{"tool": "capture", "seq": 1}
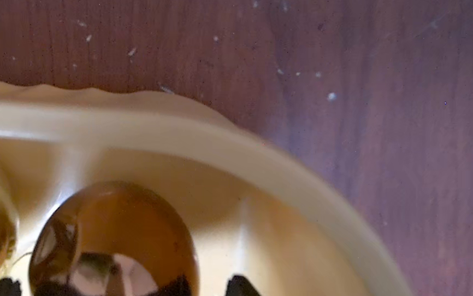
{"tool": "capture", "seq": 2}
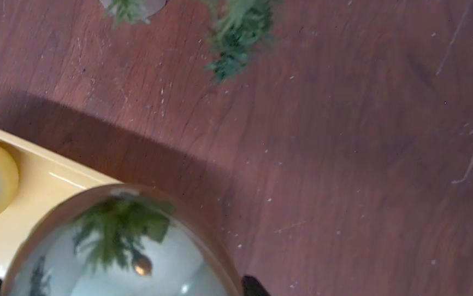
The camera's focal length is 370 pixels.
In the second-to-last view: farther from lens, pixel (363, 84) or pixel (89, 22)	Pixel (363, 84)
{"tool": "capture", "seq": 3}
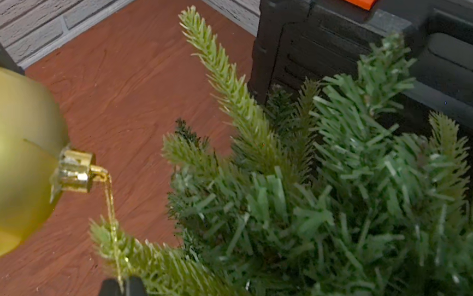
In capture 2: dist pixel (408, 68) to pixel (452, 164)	8 centimetres
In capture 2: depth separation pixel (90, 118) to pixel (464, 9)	6 centimetres
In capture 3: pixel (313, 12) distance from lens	35 centimetres
